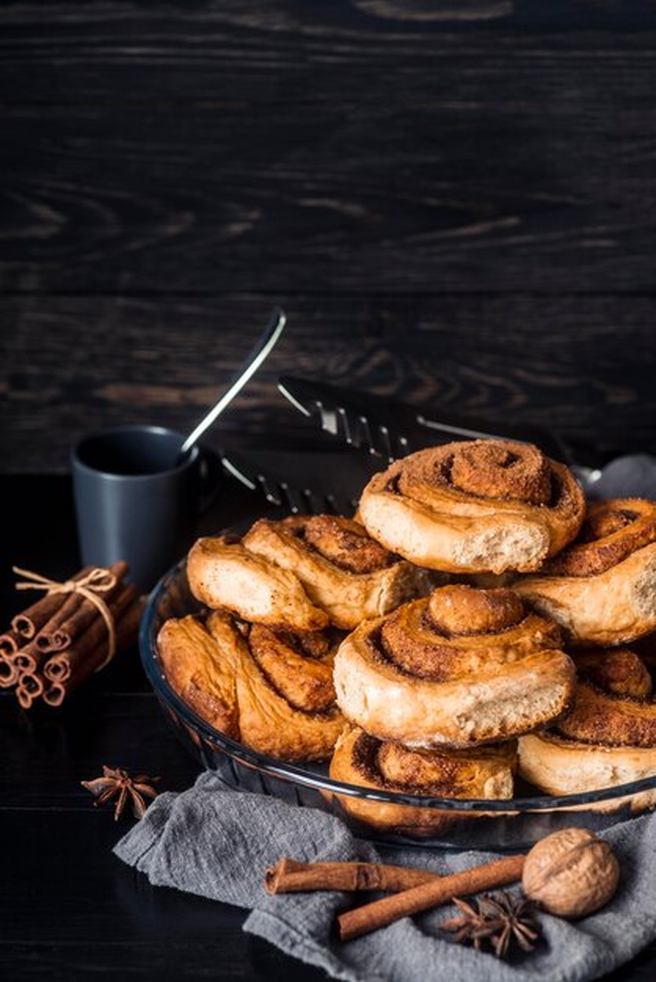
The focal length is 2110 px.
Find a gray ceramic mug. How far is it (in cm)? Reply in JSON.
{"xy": [140, 498], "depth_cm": 105.4}
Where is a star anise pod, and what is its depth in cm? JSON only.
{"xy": [496, 923], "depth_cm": 78.4}
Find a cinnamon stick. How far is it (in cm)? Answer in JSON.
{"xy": [429, 896], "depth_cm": 80.2}
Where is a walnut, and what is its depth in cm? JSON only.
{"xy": [570, 872], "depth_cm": 79.2}
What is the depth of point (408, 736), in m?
0.81
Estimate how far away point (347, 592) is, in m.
0.89
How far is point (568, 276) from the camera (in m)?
1.25
